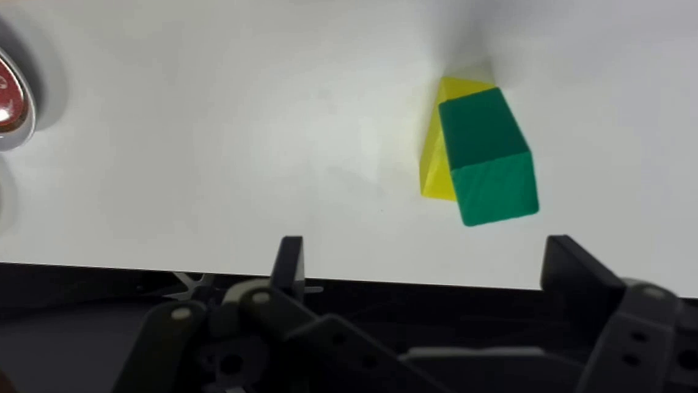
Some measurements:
Q: distance between the yellow block at pixel column 436, row 165 and point column 102, row 288? (in cm)

approximately 155.2 cm

Which is nearer to us in this shot, point column 226, row 63 or the green block at pixel column 494, row 153?

the green block at pixel column 494, row 153

Which has the lower depth value, point column 321, row 297 or point column 363, row 197?

point column 363, row 197

Which of these two is further from the camera: the yellow block at pixel column 436, row 165, point column 575, row 230?

point column 575, row 230

Based on this photo, what's the distance between point column 226, row 63 and the green block at pixel column 494, row 153? (in cm)

approximately 15.4 cm

Is it the case that point column 261, row 65 lies farther from the camera than point column 7, row 167?

no

Judging from the image, how far is point column 261, row 65 from point column 321, row 297? (in cm)

approximately 124.8 cm

